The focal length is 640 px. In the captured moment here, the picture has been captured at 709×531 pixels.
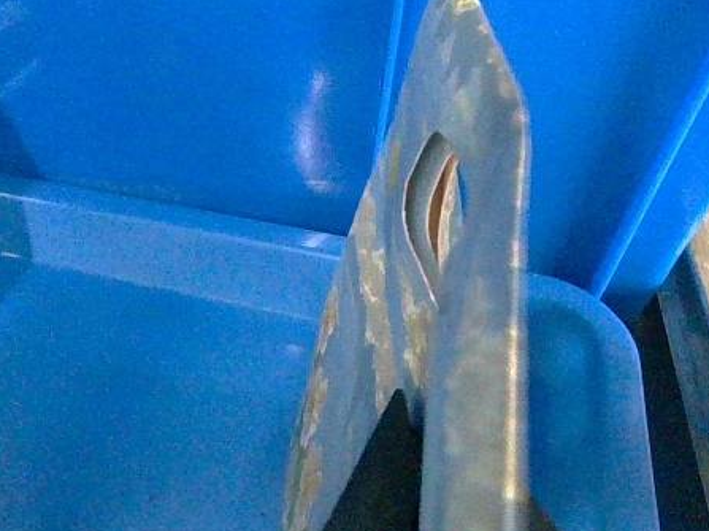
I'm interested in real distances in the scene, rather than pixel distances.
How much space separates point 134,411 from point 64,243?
0.091 meters

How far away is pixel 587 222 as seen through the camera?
23.9 cm

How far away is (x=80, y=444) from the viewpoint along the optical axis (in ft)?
0.713

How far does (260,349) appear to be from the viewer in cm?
25.2

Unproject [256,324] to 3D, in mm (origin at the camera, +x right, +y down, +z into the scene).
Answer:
(-40, 24, 261)

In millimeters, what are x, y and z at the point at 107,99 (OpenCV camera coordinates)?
(-94, -64, 243)

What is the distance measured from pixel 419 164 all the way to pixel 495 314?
1.70 inches

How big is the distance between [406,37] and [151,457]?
16.2 cm

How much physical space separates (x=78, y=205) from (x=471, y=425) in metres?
0.243

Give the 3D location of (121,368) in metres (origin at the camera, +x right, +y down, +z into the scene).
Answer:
(-0.088, 0.039, 0.242)

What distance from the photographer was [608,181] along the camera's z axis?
225 millimetres

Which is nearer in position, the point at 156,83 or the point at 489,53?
the point at 489,53

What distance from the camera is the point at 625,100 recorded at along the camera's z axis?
8.02 inches

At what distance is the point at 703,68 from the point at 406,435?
170mm

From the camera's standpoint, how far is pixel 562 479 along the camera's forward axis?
0.200 m

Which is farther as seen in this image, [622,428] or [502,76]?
[622,428]

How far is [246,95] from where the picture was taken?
0.228m

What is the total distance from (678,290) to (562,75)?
0.417 ft

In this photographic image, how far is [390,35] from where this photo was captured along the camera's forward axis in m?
0.199

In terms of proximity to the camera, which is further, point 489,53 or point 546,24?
point 546,24

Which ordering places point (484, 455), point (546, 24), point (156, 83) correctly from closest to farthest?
point (484, 455)
point (546, 24)
point (156, 83)

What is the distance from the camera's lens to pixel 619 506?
180 mm

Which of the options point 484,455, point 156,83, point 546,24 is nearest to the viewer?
point 484,455
